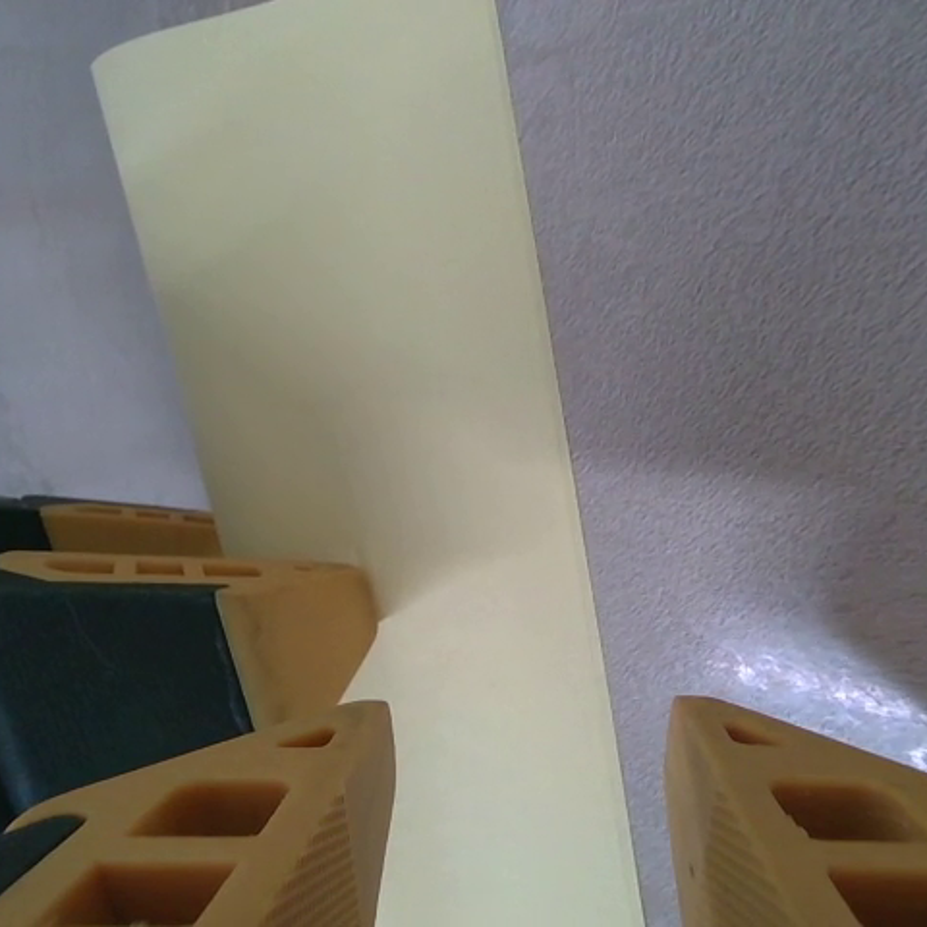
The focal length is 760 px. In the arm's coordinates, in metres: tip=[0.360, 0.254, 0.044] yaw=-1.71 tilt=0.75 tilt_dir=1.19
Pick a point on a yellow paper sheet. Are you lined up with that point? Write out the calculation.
Yellow paper sheet: pixel (319, 153)
Going straight down, the gripper lands at: (673, 633)
Error right in the image ≈ -0.078 m
Error up in the image ≈ 0.073 m
Image right, in the arm's axes = (cos(yaw), sin(yaw)) = (cos(-1.71), sin(-1.71)) = (-0.139, -0.990)
Image up, in the arm's axes = (-sin(yaw), cos(yaw)) = (0.990, -0.139)
Move = error right · image right + error up · image up = -0.078 · (-0.139, -0.990) + 0.073 · (0.990, -0.139) = (0.083, 0.067) m
New position = tip + move = (0.360, 0.254) + (0.083, 0.067) = (0.443, 0.321) m
Distance to move = √(0.083² + 0.067²) = 0.107 m
Lined up (within 0.02 m)? 0.107 ≥ 0.02, so no
